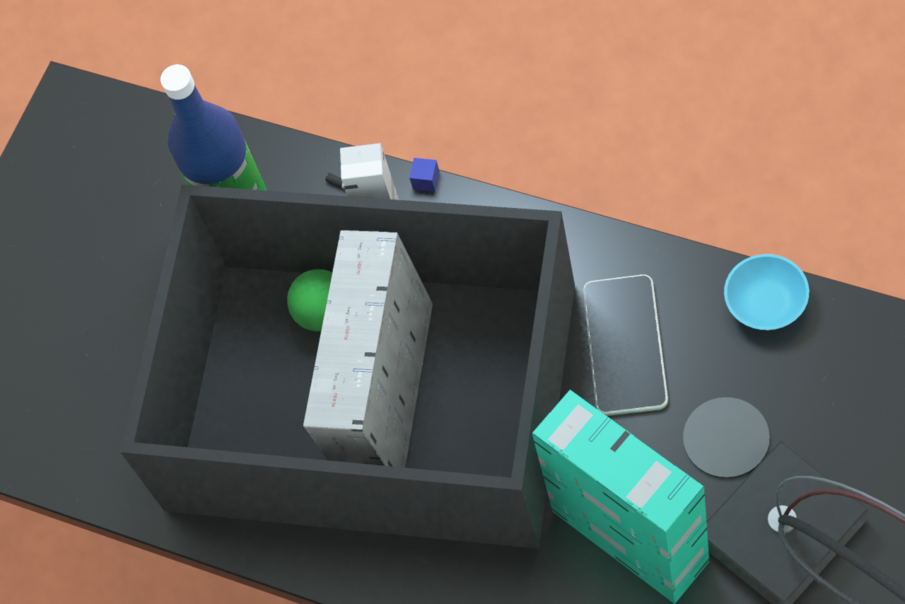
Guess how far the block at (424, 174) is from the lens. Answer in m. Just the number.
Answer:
2.31
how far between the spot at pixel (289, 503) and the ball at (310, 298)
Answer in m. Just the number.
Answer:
0.23
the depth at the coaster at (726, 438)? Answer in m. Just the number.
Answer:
2.15
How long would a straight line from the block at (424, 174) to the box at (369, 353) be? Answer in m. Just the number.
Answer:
0.32
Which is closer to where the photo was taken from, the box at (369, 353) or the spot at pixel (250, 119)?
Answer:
box at (369, 353)
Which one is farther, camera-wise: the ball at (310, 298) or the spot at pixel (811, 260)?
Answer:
spot at pixel (811, 260)
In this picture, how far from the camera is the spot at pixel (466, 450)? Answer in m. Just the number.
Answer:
2.18
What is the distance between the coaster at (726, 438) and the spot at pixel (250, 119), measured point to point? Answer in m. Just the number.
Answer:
0.67
